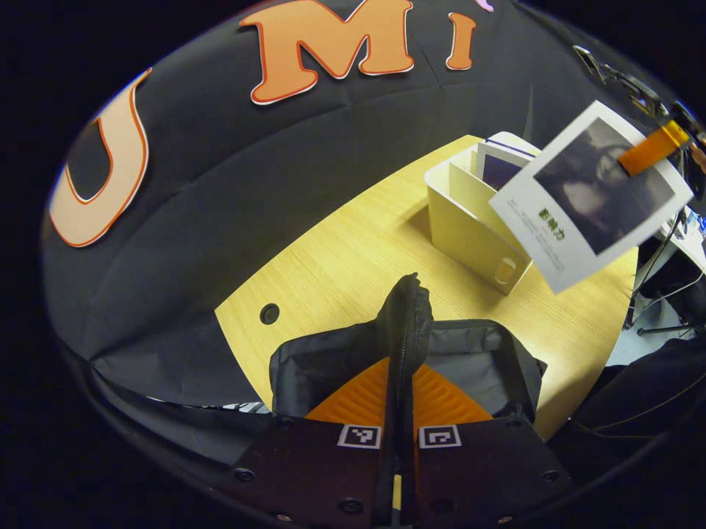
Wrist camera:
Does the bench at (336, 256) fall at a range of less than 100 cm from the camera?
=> Yes.
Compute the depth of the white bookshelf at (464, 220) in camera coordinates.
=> Roughly 34.6 cm.
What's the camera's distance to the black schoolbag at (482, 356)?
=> Roughly 32.8 cm.
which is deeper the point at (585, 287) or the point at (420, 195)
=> The point at (420, 195).
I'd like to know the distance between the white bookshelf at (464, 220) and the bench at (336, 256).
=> Roughly 31.0 cm.
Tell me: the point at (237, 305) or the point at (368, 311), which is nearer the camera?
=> The point at (368, 311).
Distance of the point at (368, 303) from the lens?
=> Roughly 46.7 cm.
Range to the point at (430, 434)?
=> Roughly 5.8 cm.
